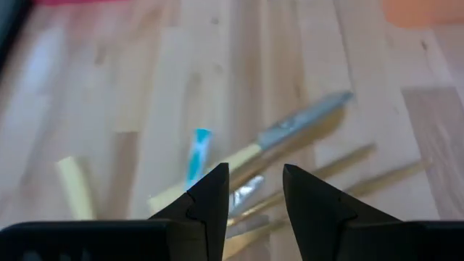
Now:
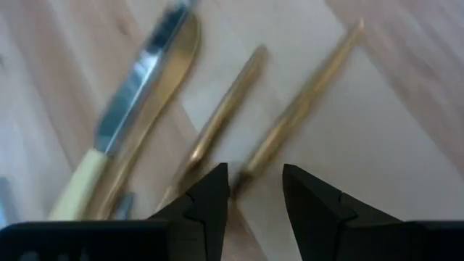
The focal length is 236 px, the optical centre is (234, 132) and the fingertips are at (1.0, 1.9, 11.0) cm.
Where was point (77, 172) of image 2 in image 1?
[240, 149]
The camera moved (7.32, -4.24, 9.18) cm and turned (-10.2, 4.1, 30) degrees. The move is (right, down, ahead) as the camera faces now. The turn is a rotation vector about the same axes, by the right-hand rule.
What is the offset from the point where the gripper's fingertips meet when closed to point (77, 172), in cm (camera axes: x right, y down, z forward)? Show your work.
Match in image 1: (240, 149)
Lens distortion: small
Corrected for the turn = (240, 149) rotated by (10.2, -4.1, -30) degrees = (221, 108)
Disparity in x = 221 - 77 = 144 px
Pixels from centre = 221 - 234 = -13 px
Depth = (focal length · move right - pixels from centre · move ahead) / disparity = (236 · 7.32 - (-13) · 9.18) / 144 = (1727.52 - (-119.34)) / 144 = 1846.86 / 144 = 12.8 cm
Right of the camera = (x - centre x) · depth / focal length = (77 - 234) · 12.8 / 236 = -8.5 cm
Down from the camera = (y - centre y) · depth / focal length = (172 - 132) · 12.8 / 236 = 2.2 cm
From the fingertips = (right, down, depth) - fingertips = (-8.5, 2.2, 12.8) - (1.0, 1.9, 11.0) = (-9.5, 0.3, 1.8) cm
Would the fingertips close on that exact spot? no
